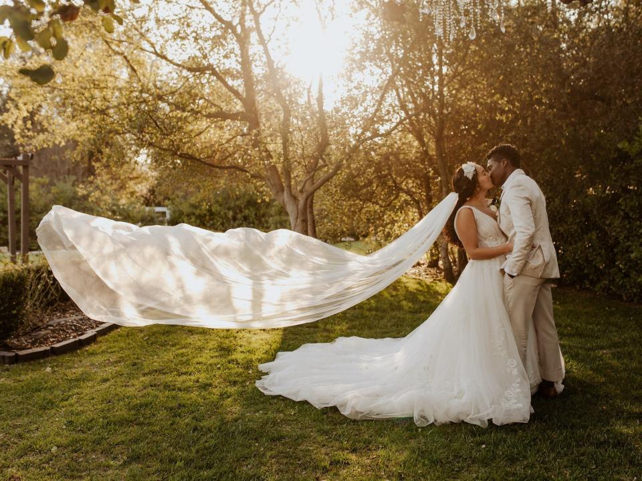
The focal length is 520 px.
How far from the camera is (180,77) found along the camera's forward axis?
1107 cm

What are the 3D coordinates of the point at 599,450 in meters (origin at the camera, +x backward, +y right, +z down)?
(-3.86, 2.07, 1.56)

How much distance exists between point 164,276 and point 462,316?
2.94 m

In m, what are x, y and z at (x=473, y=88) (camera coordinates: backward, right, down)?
(-10.30, 3.02, -3.02)

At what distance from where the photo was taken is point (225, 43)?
1092 cm

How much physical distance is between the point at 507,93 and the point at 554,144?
4.15ft

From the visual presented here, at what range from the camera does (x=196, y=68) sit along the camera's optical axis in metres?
10.7

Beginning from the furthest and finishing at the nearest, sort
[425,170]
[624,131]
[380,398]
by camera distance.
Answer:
1. [425,170]
2. [624,131]
3. [380,398]

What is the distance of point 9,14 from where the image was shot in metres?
1.33

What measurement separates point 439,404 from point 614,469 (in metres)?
1.35

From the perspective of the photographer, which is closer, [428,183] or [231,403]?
[231,403]

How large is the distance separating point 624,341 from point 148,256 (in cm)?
606

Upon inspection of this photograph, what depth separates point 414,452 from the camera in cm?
395

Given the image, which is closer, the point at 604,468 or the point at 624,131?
the point at 604,468

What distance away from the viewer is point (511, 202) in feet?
15.4

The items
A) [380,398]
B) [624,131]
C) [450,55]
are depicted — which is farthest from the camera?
[450,55]

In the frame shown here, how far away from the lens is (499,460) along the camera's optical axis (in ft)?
12.4

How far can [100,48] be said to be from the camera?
11391mm

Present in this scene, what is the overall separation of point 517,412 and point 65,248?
4.59 metres

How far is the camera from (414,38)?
382 inches

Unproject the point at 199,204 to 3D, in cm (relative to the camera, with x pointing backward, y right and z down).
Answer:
(-2089, -488, -147)

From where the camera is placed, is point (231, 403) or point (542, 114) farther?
point (542, 114)

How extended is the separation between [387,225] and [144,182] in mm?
10294
